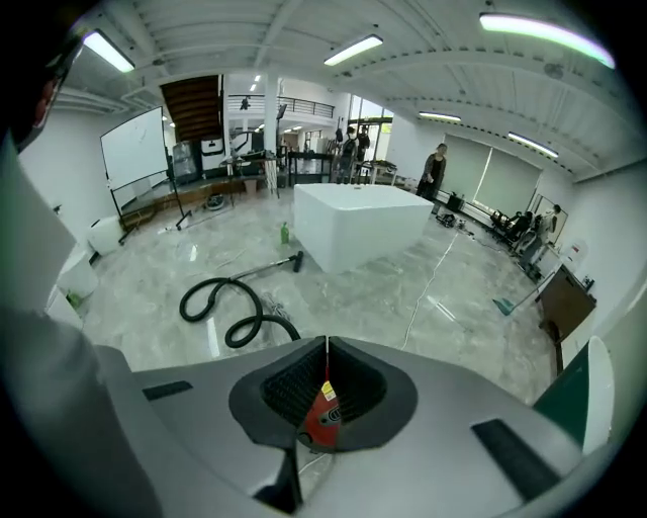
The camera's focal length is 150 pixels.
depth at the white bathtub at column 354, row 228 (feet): 3.5
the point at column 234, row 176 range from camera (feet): 9.8
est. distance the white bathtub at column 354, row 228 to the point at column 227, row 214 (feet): 6.8
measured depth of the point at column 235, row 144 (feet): 9.1
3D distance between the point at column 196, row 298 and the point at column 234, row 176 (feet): 10.8
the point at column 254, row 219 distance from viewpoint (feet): 6.7
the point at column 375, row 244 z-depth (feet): 4.4
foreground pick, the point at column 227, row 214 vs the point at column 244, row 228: point at column 244, row 228
